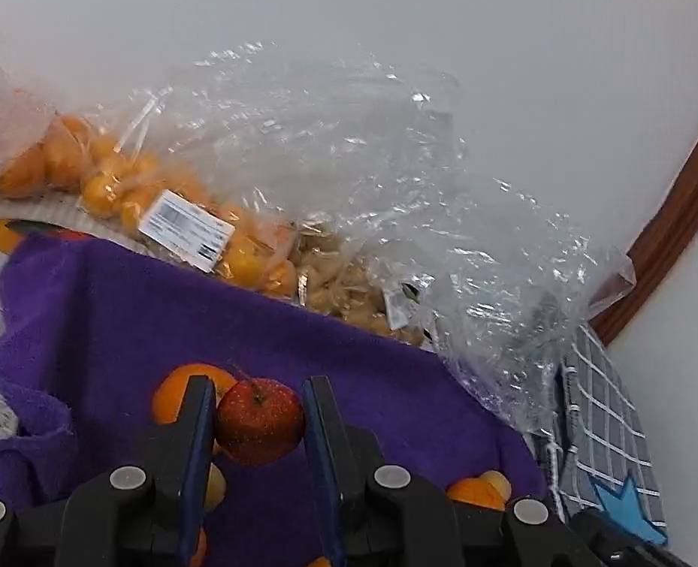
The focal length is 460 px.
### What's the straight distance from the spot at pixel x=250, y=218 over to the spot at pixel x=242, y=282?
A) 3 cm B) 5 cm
B

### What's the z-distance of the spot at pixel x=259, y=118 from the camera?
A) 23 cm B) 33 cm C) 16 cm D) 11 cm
B

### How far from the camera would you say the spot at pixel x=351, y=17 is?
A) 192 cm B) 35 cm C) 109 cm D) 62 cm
B

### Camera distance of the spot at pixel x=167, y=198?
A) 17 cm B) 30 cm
B

